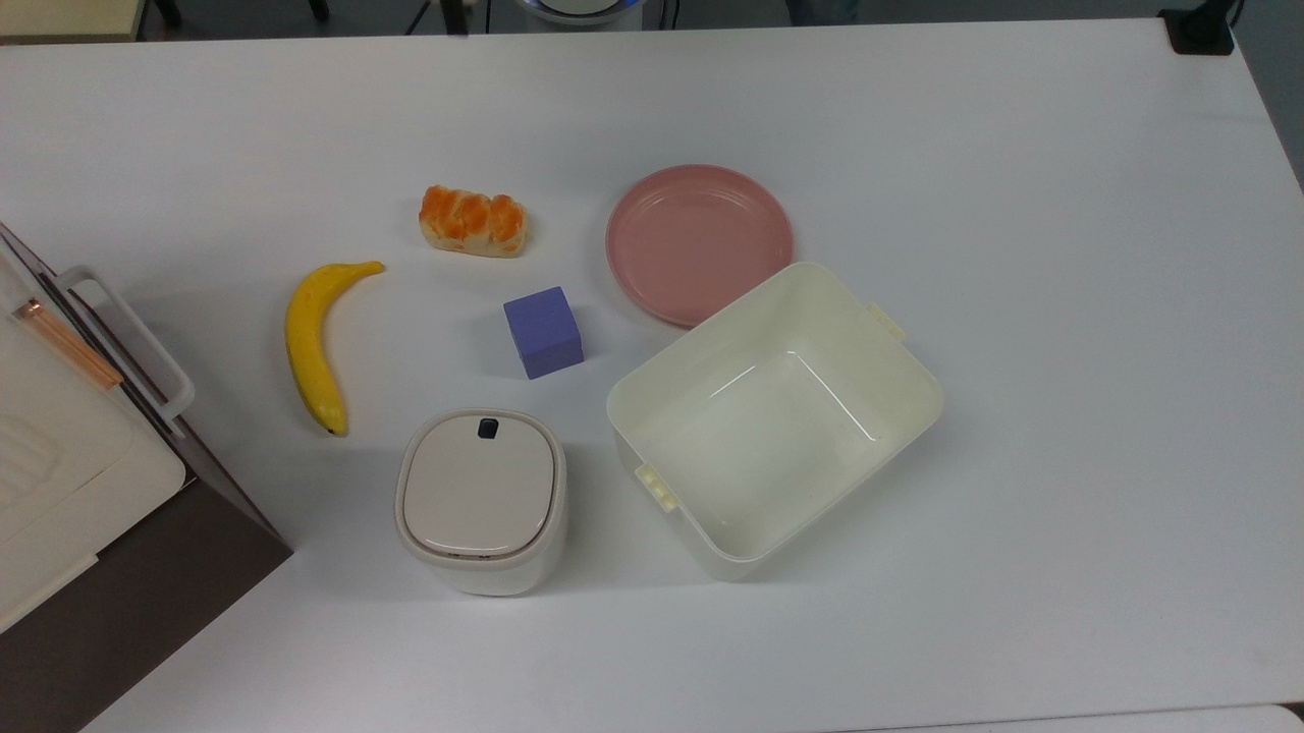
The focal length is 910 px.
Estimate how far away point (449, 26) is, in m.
0.629
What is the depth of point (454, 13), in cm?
62.0
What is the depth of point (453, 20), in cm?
62.5
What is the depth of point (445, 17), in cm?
62.3
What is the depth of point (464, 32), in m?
0.633
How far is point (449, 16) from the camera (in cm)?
62.3
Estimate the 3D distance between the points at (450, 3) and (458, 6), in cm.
0.6
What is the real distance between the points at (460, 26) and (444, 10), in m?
0.015
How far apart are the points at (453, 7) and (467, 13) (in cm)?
1.1
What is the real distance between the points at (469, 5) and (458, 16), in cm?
1.1
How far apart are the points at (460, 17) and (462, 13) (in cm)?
0.3
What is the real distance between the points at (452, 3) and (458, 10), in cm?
0.6
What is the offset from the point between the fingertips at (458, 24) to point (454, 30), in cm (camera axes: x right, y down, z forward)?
-0.2, 0.6, -0.5
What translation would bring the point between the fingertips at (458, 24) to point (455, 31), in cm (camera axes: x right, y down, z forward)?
-0.1, 0.6, -0.5
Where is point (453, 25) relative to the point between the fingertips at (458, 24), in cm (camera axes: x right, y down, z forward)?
-0.1, 0.4, -1.0
